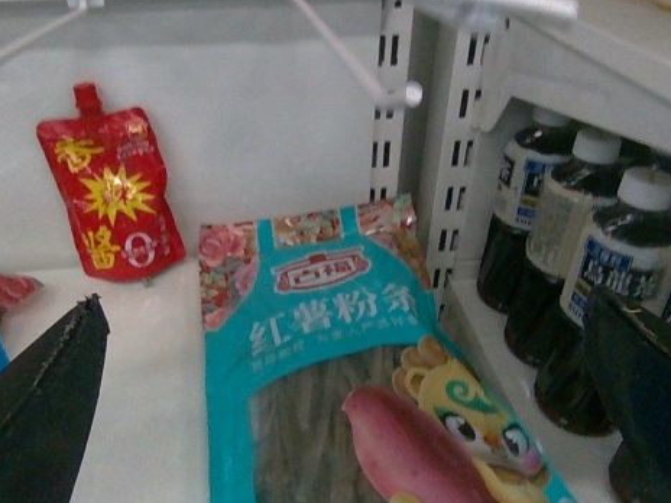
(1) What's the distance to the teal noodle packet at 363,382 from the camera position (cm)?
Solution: Around 36.1 cm
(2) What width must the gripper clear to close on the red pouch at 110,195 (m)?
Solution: Around 0.090 m
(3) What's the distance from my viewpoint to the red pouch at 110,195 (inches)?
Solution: Around 19.5 in
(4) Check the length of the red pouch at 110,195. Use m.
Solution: Around 0.175 m
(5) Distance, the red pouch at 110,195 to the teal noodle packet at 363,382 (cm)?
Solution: Around 26.4 cm
